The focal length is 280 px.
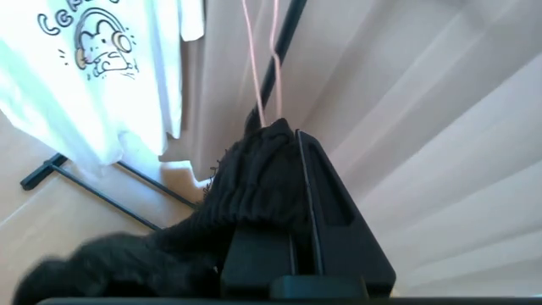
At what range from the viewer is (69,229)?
3.530ft

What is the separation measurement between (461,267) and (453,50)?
82.6cm

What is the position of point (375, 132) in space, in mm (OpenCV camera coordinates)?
(270, -48, 691)

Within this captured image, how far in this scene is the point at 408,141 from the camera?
668 millimetres

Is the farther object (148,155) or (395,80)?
(148,155)

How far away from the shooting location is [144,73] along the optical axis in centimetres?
69.0

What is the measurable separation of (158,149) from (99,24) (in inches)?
17.05

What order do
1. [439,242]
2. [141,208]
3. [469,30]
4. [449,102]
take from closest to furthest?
[469,30]
[449,102]
[439,242]
[141,208]

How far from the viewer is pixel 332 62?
0.63 m

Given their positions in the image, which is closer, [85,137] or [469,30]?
[469,30]

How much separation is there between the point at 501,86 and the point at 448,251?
0.65 m

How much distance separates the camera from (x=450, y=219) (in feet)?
2.64

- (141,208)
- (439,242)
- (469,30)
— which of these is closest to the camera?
(469,30)

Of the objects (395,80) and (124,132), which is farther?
(124,132)

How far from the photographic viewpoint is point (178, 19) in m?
0.64

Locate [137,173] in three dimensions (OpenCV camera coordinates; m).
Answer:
(-0.599, 0.098, 1.262)

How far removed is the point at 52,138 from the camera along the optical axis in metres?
0.67

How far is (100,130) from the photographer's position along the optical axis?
79.7 cm

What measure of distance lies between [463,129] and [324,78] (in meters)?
0.32

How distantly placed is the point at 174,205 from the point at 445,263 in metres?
1.11

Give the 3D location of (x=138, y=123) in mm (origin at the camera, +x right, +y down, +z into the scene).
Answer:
(-417, -92, 885)

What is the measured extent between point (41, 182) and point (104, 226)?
1.092 ft

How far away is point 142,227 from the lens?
3.781ft
